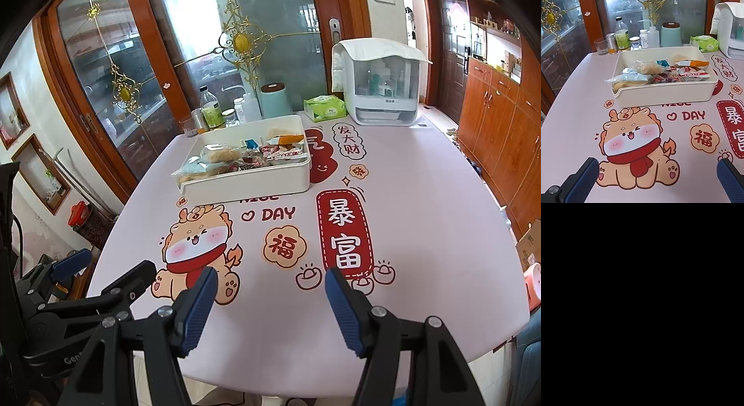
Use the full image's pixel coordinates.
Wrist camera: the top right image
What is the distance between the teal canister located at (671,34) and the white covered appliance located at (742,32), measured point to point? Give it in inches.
14.0 in
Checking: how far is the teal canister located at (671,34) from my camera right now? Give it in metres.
0.660 m
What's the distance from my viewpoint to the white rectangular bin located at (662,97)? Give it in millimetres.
422 mm
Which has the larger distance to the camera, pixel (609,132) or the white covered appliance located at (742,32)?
the white covered appliance located at (742,32)
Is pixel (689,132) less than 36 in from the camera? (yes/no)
yes
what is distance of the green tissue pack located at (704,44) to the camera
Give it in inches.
25.4 in
